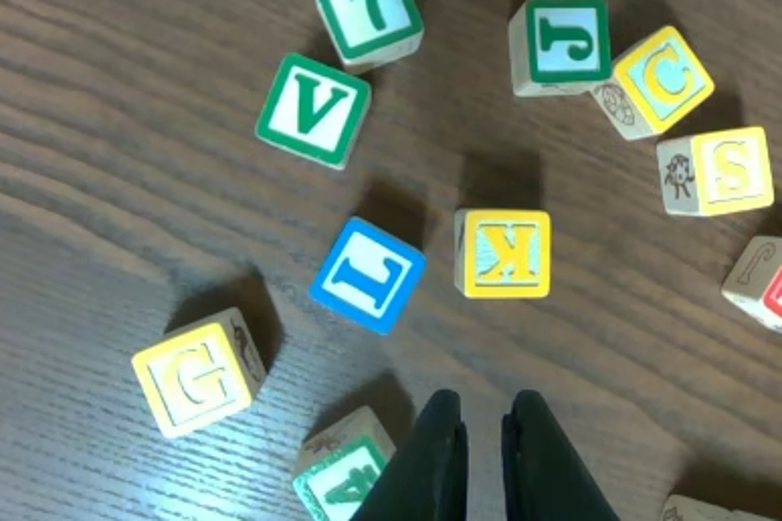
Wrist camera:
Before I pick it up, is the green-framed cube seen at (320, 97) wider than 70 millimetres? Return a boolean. false
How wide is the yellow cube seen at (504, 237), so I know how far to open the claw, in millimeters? ~32 millimetres
